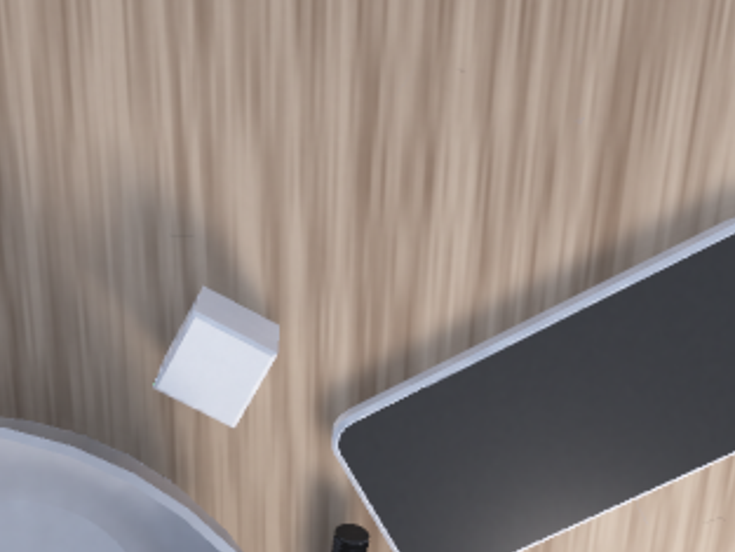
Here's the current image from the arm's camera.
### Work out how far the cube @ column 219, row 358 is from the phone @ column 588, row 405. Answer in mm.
117

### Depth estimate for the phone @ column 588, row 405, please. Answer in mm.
271

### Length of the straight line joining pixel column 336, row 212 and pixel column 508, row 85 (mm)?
61

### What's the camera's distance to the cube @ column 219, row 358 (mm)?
238

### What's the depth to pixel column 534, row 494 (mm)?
279

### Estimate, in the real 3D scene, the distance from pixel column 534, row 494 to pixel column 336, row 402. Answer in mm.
71

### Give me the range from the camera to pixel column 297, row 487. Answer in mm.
281

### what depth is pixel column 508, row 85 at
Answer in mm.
251

